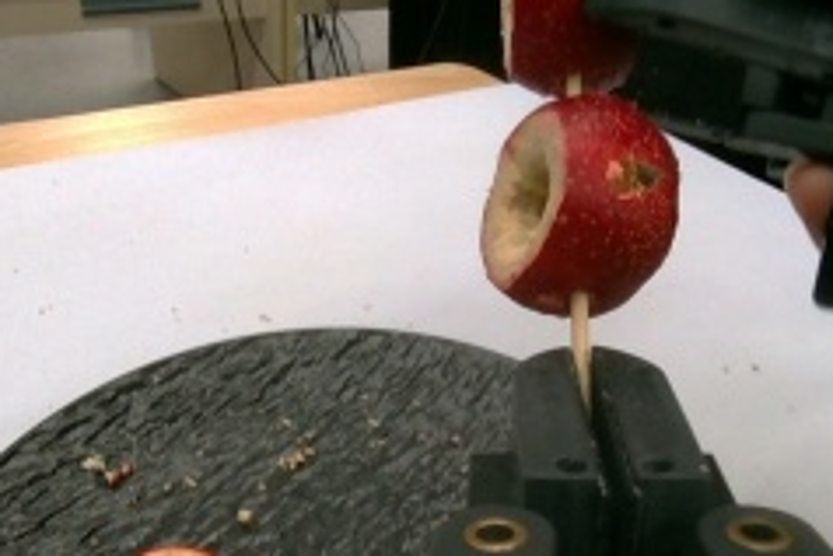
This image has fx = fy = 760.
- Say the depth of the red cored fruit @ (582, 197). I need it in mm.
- 84mm
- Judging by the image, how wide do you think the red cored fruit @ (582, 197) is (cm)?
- 2.4cm
